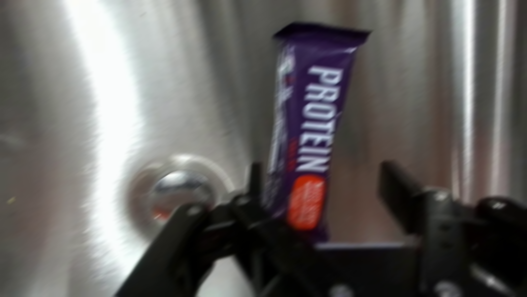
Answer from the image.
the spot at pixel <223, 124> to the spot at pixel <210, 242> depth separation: 7 cm
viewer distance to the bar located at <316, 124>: 16 cm
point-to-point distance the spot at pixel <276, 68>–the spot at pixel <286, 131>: 4 cm
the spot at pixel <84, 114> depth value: 18 cm
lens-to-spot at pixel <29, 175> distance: 18 cm
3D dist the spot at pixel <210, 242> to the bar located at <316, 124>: 9 cm
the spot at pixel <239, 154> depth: 19 cm
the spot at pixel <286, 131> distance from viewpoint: 17 cm
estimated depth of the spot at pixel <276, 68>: 17 cm
